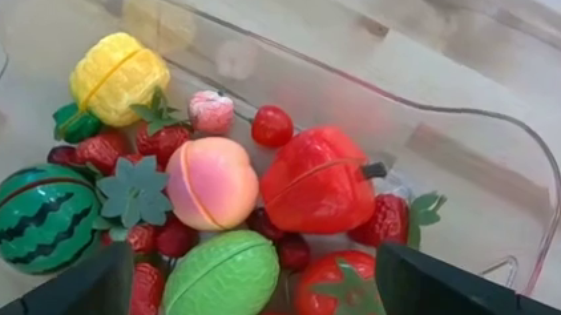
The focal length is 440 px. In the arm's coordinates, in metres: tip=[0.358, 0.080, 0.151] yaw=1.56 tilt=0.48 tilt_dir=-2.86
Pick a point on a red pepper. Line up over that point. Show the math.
Red pepper: pixel (318, 181)
Going straight down, the gripper lands at: (281, 244)
Gap right in the picture ≈ 0.020 m
Gap up in the picture ≈ 0.032 m
Picture right, in the arm's axes = (cos(yaw), sin(yaw)) = (cos(1.56), sin(1.56)) = (0.011, 1.000)
Picture up, in the arm's axes = (-sin(yaw), cos(yaw)) = (-1.000, 0.011)
Move = gap right · picture right + gap up · picture up = 0.020 · (0.011, 1.000) + 0.032 · (-1.000, 0.011) = (-0.032, 0.020) m
Target = tip + move = (0.358, 0.080) + (-0.032, 0.020) = (0.326, 0.100) m
Length of the move = √((-0.032)² + 0.020²) = 0.038 m
Lined up to begin with (within 0.02 m)? 0.038 ≥ 0.02, so no
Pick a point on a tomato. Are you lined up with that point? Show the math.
Tomato: pixel (348, 302)
Going straight down, the gripper lands at: (281, 244)
Gap right in the picture ≈ 0.033 m
Gap up in the picture ≈ -0.028 m
Picture right, in the arm's axes = (cos(yaw), sin(yaw)) = (cos(1.56), sin(1.56)) = (0.011, 1.000)
Picture up, in the arm's axes = (-sin(yaw), cos(yaw)) = (-1.000, 0.011)
Move = gap right · picture right + gap up · picture up = 0.033 · (0.011, 1.000) + (-0.028) · (-1.000, 0.011) = (0.028, 0.033) m
Target = tip + move = (0.358, 0.080) + (0.028, 0.033) = (0.386, 0.113) m
Length of the move = √(0.028² + 0.033²) = 0.043 m
Lined up (within 0.02 m)? 0.043 ≥ 0.02, so no
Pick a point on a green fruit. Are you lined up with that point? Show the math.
Green fruit: pixel (221, 282)
Going straight down, the gripper lands at: (281, 244)
Gap right in the picture ≈ -0.031 m
Gap up in the picture ≈ -0.019 m
Picture right, in the arm's axes = (cos(yaw), sin(yaw)) = (cos(1.56), sin(1.56)) = (0.011, 1.000)
Picture up, in the arm's axes = (-sin(yaw), cos(yaw)) = (-1.000, 0.011)
Move = gap right · picture right + gap up · picture up = -0.031 · (0.011, 1.000) + (-0.019) · (-1.000, 0.011) = (0.019, -0.031) m
Target = tip + move = (0.358, 0.080) + (0.019, -0.031) = (0.377, 0.049) m
Length of the move = √(0.019² + (-0.031)²) = 0.036 m
Lined up (within 0.02 m)? 0.036 ≥ 0.02, so no
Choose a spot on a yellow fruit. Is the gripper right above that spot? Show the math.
Yellow fruit: pixel (117, 76)
Going straight down, the gripper lands at: (281, 244)
Gap right in the picture ≈ -0.090 m
Gap up in the picture ≈ 0.093 m
Picture right, in the arm's axes = (cos(yaw), sin(yaw)) = (cos(1.56), sin(1.56)) = (0.011, 1.000)
Picture up, in the arm's axes = (-sin(yaw), cos(yaw)) = (-1.000, 0.011)
Move = gap right · picture right + gap up · picture up = -0.090 · (0.011, 1.000) + 0.093 · (-1.000, 0.011) = (-0.094, -0.089) m
Target = tip + move = (0.358, 0.080) + (-0.094, -0.089) = (0.264, -0.009) m
Length of the move = √((-0.094)² + (-0.089)²) = 0.129 m
Lined up (within 0.02 m)? 0.129 ≥ 0.02, so no
